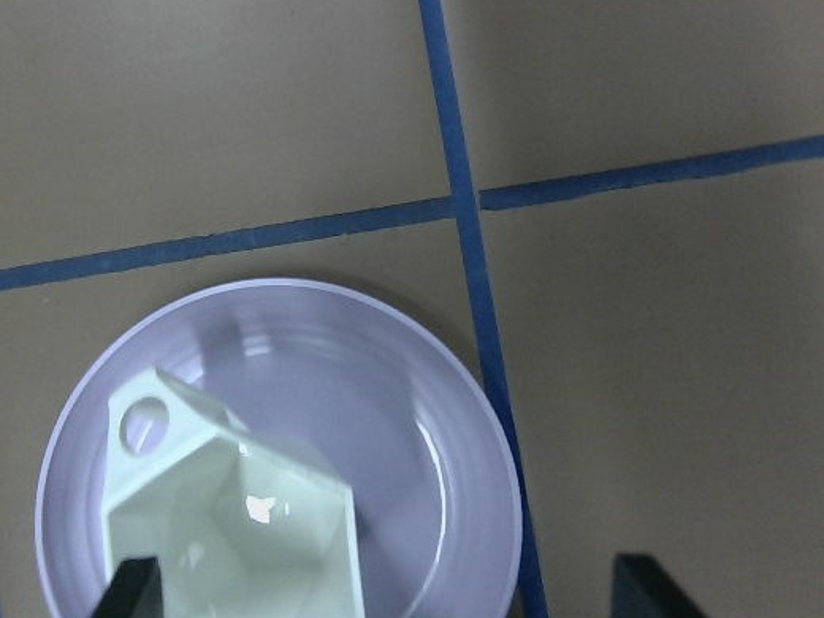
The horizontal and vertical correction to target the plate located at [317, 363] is 2.0 cm left and 1.3 cm up.
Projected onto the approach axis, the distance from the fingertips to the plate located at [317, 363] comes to 16.0 cm.
